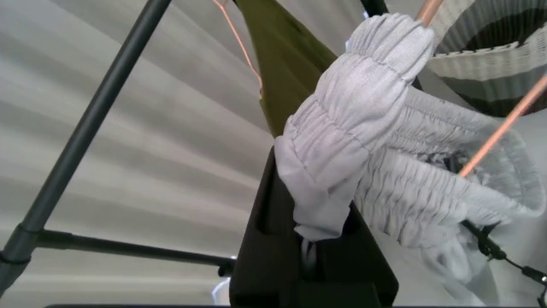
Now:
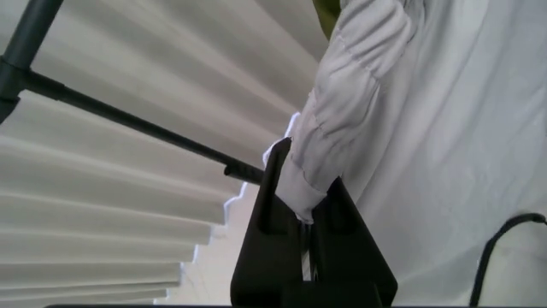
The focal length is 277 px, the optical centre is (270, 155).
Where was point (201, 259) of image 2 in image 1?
out of view
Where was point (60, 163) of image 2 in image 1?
[35, 290]
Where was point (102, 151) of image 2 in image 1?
[82, 266]
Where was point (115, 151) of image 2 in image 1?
[97, 264]
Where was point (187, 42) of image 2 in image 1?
[162, 147]
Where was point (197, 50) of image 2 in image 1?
[172, 152]
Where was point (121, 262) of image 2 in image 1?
out of view
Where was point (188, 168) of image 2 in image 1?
[173, 265]
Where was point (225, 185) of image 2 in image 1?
[212, 273]
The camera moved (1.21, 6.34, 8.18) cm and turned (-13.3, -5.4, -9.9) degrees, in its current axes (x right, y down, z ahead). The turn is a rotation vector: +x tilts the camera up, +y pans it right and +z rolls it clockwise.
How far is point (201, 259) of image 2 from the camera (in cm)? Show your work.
Match in image 1: out of view, so can't triangulate
Depth by eye ≈ 167.0 cm
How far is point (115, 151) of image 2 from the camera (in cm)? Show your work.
Match in image 1: (97, 264)
Lens distortion: small
Corrected for the turn = (97, 264) rotated by (13.3, 5.4, 9.9) degrees = (129, 166)
Parallax in y = 166 − 151 = 15 px
Pixels from centre = 166 − 155 = 11 px
Depth = (focal length × move down − pixels from centre × move ahead) / parallax = (277 × 6.34 − 11 × 8.18) / 15 = (1756.18 − 89.98) / 15 = 1666.2 / 15 = 111.1 cm
